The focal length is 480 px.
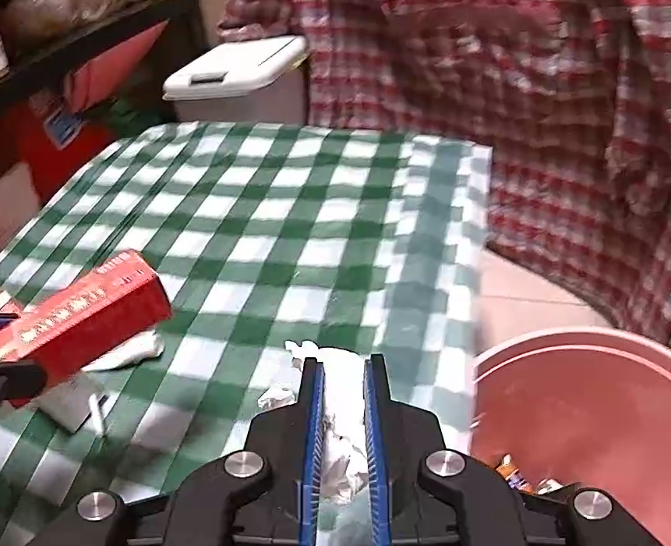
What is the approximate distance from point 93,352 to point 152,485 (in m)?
0.10

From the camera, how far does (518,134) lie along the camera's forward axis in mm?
685

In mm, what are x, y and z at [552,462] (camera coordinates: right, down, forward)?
(214, 188, 413)

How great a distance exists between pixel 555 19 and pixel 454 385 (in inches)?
19.85

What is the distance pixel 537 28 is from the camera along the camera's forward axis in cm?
53.5

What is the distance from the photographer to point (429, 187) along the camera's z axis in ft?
1.42

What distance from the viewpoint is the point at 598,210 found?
2.036 feet

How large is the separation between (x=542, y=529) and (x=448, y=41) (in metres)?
0.74

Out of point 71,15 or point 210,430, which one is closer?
point 210,430

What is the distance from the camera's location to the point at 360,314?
12.78 inches

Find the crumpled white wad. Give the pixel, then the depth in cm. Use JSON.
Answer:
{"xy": [342, 432], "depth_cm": 11.4}

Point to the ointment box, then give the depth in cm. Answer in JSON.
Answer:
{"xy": [80, 316], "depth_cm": 18.6}

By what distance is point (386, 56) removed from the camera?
789 mm

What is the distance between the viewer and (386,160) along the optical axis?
479 millimetres

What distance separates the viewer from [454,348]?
0.961ft

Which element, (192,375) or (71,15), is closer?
(192,375)

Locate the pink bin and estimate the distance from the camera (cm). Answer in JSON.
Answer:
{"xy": [638, 392], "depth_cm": 32.3}

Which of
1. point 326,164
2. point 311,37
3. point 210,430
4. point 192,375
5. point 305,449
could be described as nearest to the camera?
point 305,449

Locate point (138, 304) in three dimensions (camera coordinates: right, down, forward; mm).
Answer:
(-88, 14, 201)

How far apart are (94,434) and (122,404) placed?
2.8 cm

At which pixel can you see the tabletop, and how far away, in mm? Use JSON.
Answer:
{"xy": [264, 228], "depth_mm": 414}
